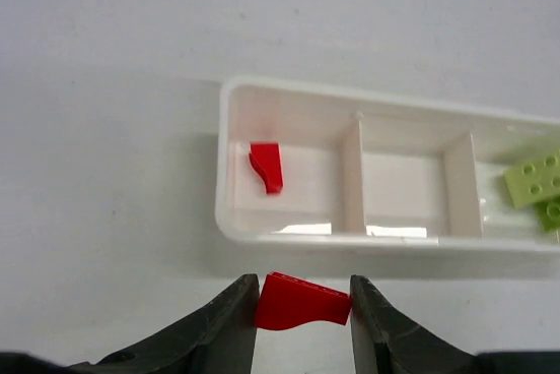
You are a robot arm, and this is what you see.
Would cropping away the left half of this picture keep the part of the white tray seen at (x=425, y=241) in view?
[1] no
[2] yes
[2]
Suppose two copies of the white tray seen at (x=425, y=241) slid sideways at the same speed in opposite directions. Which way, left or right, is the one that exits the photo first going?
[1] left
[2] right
[2]
